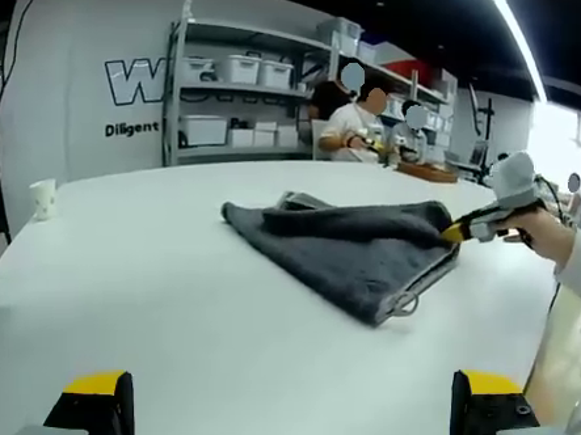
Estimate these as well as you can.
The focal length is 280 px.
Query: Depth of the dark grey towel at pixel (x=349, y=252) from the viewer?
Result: The depth is 36.8 cm.
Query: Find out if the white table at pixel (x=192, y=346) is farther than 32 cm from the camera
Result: Nope.
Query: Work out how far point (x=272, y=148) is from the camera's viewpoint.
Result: Somewhere near 273.3 cm.
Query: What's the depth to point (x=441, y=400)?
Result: Depth: 16.2 cm.
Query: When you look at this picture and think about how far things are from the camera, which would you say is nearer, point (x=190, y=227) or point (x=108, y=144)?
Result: Point (x=190, y=227) is nearer the lens.
